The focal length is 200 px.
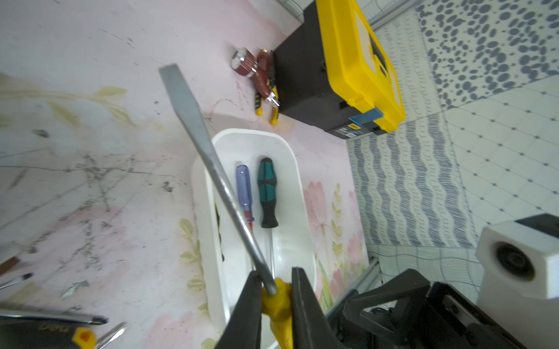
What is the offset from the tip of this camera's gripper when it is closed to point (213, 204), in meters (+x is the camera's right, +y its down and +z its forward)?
(-0.065, -0.017, 0.109)

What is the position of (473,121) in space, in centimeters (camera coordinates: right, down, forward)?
(52.7, -12.1, 52.0)

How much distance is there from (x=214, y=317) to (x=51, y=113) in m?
0.25

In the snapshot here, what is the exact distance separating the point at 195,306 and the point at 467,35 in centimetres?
84.7

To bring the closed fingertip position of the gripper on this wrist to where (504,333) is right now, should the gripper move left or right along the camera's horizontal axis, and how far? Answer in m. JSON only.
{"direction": "right", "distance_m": 0.163}

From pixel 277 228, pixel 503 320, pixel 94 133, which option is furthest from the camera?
pixel 277 228

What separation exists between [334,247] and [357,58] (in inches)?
15.45

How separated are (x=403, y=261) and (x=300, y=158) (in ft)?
1.65

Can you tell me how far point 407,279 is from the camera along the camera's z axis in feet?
0.58

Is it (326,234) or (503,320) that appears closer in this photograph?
(503,320)

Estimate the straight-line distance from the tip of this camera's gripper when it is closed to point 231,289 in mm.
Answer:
212

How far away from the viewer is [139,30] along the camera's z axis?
24.8 centimetres

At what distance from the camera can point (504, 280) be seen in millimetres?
133

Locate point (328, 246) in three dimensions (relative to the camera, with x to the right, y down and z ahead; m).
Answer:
(0.128, 0.173, 0.472)

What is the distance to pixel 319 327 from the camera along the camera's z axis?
0.201 ft

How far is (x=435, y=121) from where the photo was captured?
57.6cm

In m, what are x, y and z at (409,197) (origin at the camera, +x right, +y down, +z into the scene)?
(0.424, 0.081, 0.622)

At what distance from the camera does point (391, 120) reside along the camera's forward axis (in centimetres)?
50.4

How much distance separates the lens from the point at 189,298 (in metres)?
0.23

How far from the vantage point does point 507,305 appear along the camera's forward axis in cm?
14.3

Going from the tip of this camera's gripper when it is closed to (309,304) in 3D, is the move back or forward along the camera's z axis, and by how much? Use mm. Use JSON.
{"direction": "back", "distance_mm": 23}

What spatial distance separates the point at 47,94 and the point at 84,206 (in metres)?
0.10

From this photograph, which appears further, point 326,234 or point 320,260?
point 326,234

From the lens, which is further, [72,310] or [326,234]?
[326,234]

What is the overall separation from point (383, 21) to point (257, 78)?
0.59 meters

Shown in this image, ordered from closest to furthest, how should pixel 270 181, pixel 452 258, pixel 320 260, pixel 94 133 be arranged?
pixel 94 133, pixel 270 181, pixel 320 260, pixel 452 258

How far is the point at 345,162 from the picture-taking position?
0.64 meters
